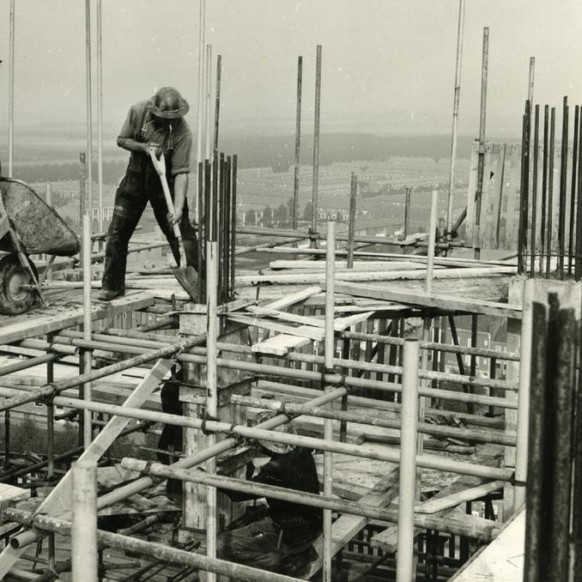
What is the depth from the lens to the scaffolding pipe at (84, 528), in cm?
322.1
